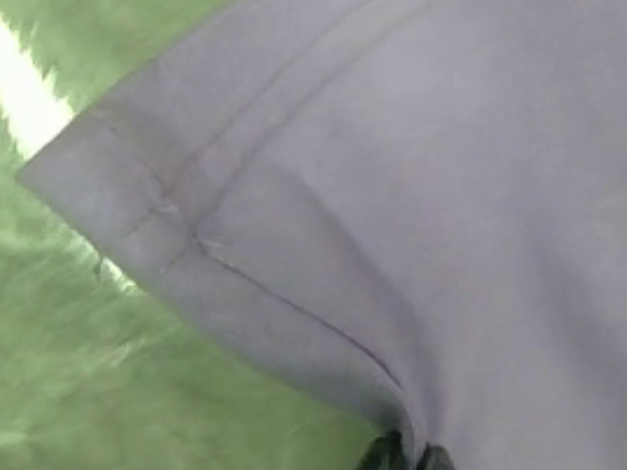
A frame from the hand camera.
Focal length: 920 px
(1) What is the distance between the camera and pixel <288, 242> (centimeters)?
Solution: 18.1 centimeters
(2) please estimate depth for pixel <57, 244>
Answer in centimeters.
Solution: 18.3 centimeters
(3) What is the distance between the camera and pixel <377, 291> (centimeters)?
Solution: 18.3 centimeters
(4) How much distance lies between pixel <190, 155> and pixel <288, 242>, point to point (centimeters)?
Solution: 2.4 centimeters
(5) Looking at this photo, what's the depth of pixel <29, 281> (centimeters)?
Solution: 18.5 centimeters
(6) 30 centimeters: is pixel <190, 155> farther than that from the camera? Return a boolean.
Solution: false
